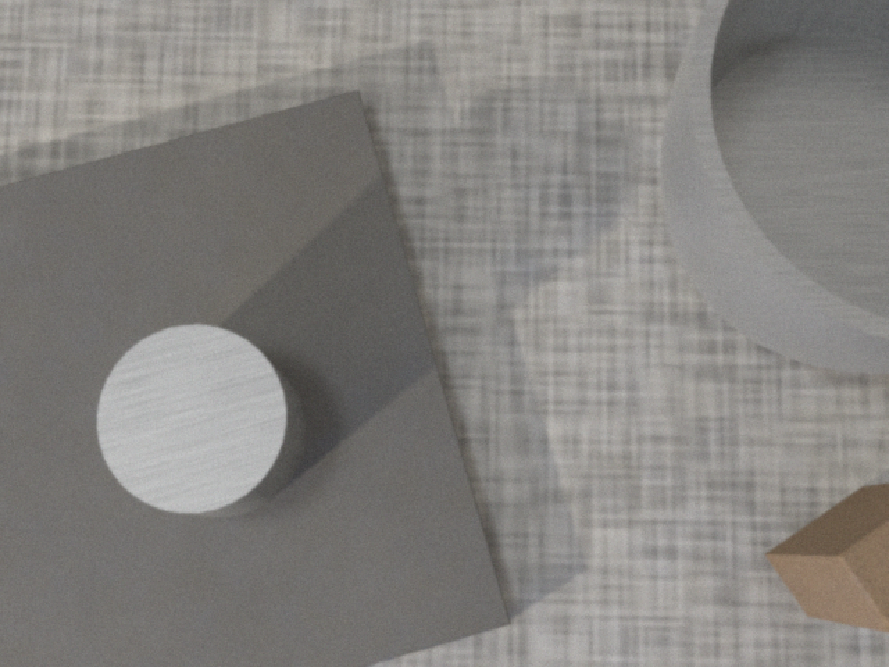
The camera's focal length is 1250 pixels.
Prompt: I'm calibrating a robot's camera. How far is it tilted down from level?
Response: 80°.

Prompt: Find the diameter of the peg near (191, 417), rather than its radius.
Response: 46 mm.

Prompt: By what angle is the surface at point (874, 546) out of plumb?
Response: 89°.

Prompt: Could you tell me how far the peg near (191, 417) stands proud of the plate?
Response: 43 mm.

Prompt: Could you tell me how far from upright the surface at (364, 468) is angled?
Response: 90°.

